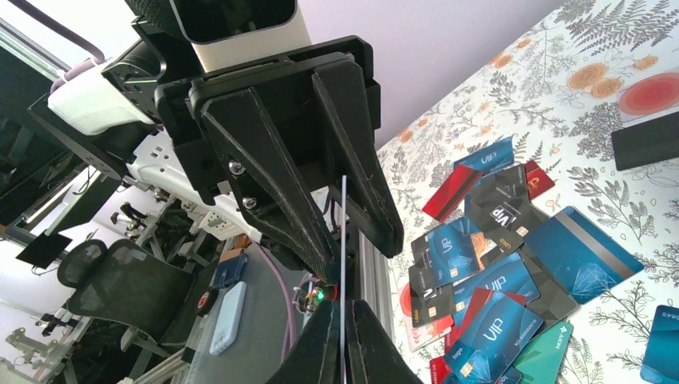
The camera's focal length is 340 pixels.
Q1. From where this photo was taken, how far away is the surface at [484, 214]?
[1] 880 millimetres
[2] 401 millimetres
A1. [2] 401 millimetres

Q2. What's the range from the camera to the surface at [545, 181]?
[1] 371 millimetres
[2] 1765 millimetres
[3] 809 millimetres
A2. [1] 371 millimetres

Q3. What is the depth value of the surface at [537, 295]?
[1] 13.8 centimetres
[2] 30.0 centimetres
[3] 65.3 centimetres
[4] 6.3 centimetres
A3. [2] 30.0 centimetres

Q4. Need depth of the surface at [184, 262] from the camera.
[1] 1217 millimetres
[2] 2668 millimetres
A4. [2] 2668 millimetres

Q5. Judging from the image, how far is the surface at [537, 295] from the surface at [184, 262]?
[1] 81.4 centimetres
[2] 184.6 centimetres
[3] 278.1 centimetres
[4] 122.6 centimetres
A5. [3] 278.1 centimetres

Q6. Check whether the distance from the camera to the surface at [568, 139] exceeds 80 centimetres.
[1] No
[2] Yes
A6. [1] No

